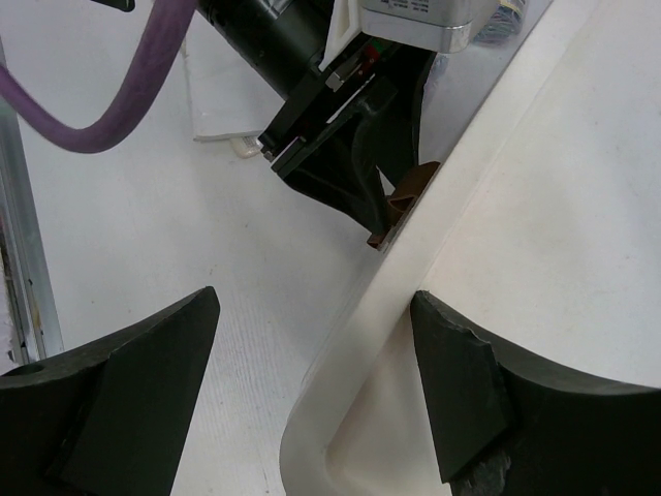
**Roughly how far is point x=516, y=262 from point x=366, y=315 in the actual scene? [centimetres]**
About 6.1 cm.

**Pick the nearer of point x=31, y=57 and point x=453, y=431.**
Point x=453, y=431.

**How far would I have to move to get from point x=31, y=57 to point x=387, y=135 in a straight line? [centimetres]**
About 41.2 cm.

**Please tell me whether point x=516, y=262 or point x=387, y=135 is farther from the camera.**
Point x=387, y=135.

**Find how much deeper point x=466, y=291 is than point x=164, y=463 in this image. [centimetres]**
About 4.6 cm.

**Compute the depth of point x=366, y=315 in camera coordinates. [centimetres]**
About 14.1 cm.

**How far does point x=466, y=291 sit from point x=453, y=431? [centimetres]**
About 6.1 cm.

